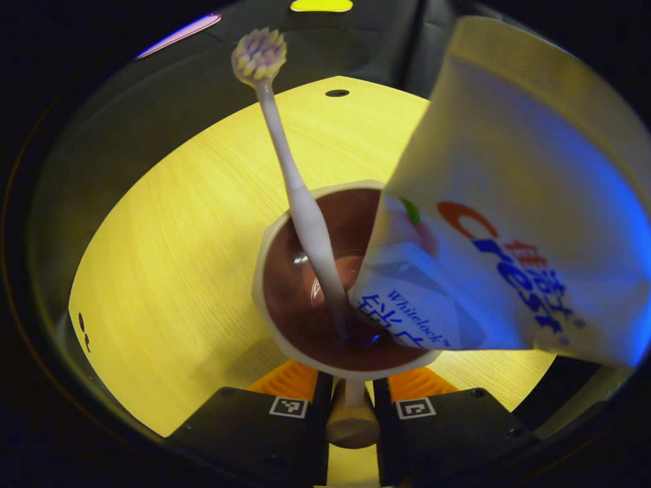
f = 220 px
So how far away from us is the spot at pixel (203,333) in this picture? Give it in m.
0.196
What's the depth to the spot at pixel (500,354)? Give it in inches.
6.0
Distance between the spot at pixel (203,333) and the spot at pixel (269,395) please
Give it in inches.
7.1
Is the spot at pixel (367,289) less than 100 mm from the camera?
Yes.
